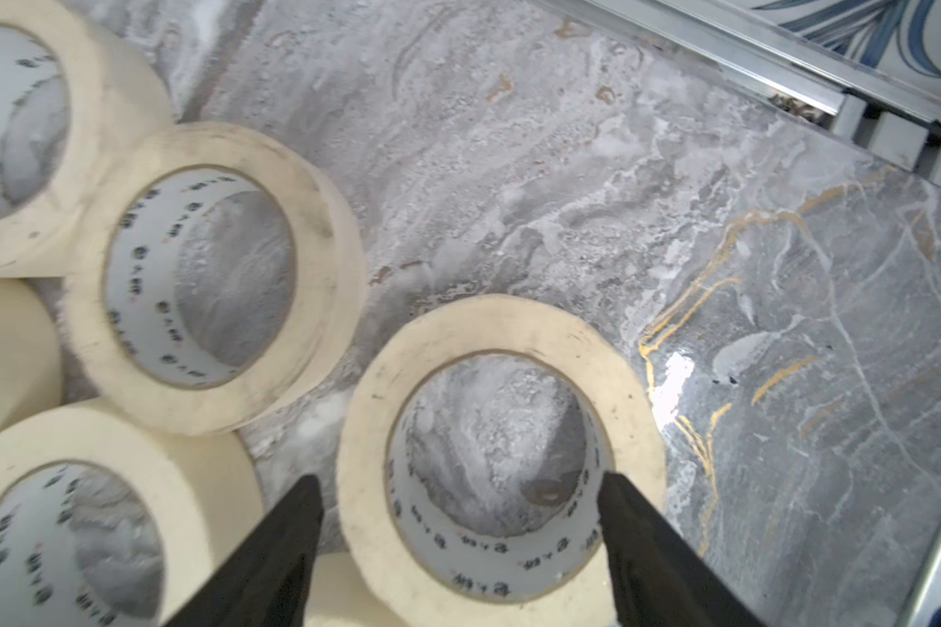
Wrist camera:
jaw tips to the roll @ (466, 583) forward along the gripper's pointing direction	2 cm
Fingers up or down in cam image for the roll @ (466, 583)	down
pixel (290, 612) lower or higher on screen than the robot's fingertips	lower
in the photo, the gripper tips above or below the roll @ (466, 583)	above
